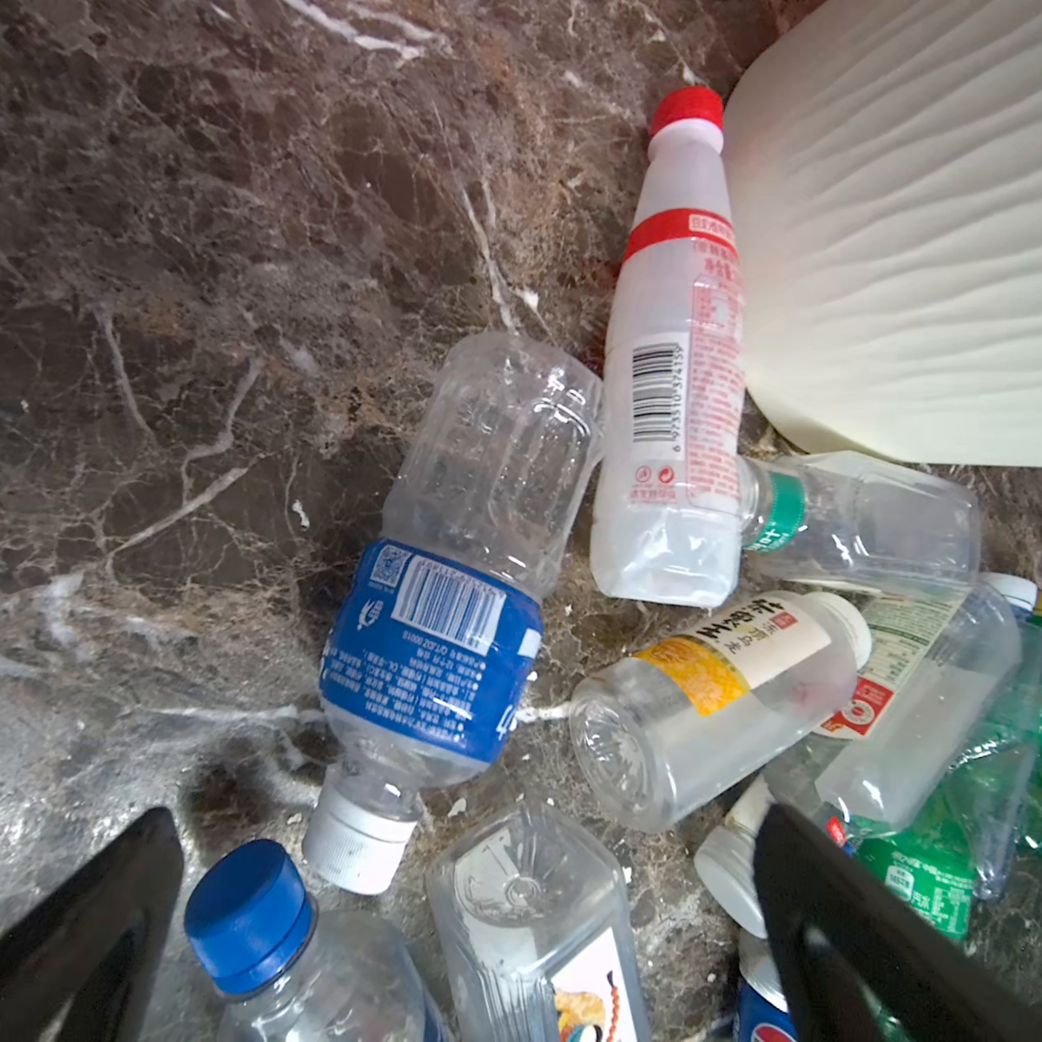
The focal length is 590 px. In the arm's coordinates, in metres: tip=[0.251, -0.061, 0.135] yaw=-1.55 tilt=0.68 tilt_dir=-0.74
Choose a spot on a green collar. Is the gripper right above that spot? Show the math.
Green collar: pixel (782, 511)
Going straight down, the gripper lands at: (325, 697)
Gap right in the picture ≈ 0.200 m
Gap up in the picture ≈ 0.048 m
Picture right, in the arm's axes = (cos(yaw), sin(yaw)) = (cos(-1.55), sin(-1.55)) = (0.021, -1.000)
Picture up, in the arm's axes = (-sin(yaw), cos(yaw)) = (1.000, 0.021)
Move = gap right · picture right + gap up · picture up = 0.200 · (0.021, -1.000) + 0.048 · (1.000, 0.021) = (0.052, -0.199) m
New position = tip + move = (0.251, -0.061) + (0.052, -0.199) = (0.303, -0.260) m
Length of the move = √(0.052² + (-0.199)²) = 0.206 m
Lined up (within 0.02 m)? 0.206 ≥ 0.02, so no
